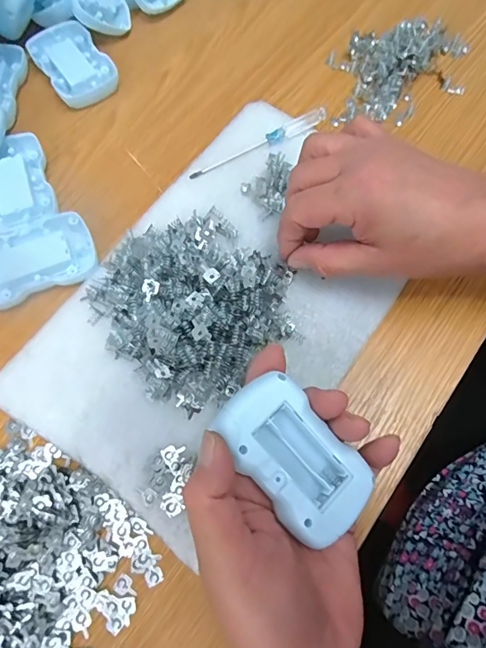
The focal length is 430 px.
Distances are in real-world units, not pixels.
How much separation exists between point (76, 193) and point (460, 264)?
285mm

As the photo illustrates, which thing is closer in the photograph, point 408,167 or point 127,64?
point 408,167

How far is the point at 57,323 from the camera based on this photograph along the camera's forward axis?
29.6 cm

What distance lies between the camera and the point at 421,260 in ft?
0.797

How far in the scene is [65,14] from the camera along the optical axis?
0.393 meters

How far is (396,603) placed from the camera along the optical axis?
0.994ft

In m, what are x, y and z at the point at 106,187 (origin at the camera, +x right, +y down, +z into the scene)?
(-0.110, -0.110, 0.346)

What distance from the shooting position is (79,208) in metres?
0.338

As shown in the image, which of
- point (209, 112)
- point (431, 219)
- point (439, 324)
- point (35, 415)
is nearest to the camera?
point (431, 219)

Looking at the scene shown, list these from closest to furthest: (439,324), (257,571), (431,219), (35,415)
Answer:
(257,571) < (431,219) < (35,415) < (439,324)

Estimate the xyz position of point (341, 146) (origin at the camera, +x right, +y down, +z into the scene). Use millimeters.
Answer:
(62, -111, 269)

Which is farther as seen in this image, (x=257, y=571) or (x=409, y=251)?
(x=409, y=251)

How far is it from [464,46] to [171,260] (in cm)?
34.5

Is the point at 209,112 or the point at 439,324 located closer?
the point at 439,324

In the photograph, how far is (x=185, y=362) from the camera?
265 millimetres

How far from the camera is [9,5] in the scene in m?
0.355

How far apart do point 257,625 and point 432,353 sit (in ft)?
0.652

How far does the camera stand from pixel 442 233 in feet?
0.760

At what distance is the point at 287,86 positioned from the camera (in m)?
0.381

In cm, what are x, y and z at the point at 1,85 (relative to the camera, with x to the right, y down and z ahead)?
(-21.0, -20.7, 37.2)

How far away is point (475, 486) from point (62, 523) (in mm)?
289

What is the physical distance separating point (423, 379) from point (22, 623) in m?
0.278

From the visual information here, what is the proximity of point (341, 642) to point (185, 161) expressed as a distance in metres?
0.336
